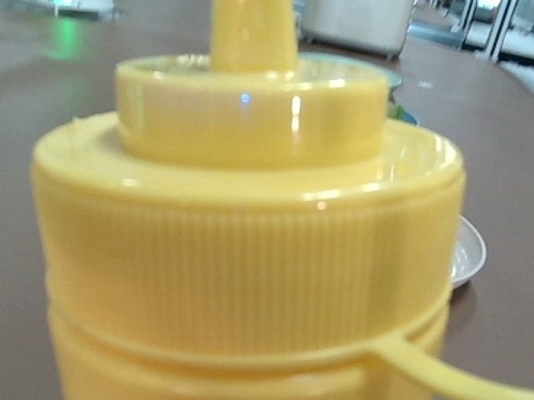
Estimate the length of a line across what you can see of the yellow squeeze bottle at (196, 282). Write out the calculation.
Real size: about 5.3 cm
Edges: (47, 282), (448, 282)
Size in pixels = 448 - 47 = 401 px
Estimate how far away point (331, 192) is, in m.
0.060
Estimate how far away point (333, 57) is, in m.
1.166
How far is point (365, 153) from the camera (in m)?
0.068
